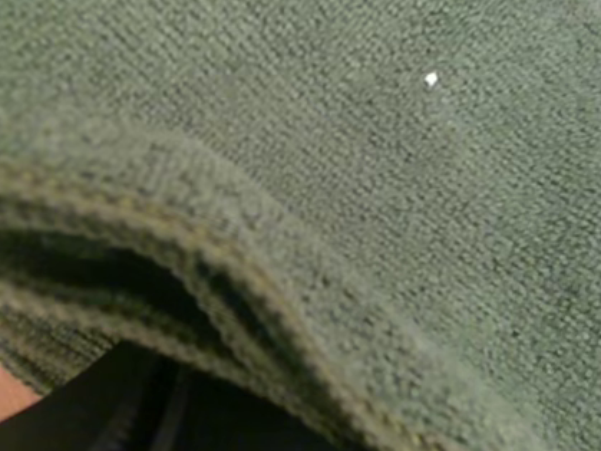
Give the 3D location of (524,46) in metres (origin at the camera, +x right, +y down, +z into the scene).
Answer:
(0.073, -0.059, 0.186)

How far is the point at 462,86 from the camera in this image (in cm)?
17.7

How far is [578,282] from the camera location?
17.1cm

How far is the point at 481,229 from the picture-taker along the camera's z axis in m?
0.168

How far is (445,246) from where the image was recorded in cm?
16.3

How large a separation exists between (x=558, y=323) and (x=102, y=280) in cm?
12.8

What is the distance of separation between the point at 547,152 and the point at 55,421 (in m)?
0.160

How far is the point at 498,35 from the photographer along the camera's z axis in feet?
0.601

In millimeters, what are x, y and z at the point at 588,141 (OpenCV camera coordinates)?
(92, -27, 185)

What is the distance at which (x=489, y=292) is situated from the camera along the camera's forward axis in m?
0.166

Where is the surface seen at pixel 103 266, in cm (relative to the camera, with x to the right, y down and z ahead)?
(-3.9, 0.8, 10.8)

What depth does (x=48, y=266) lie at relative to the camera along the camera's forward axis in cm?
10.6

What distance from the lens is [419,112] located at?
0.167 meters

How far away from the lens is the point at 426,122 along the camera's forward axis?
168 mm
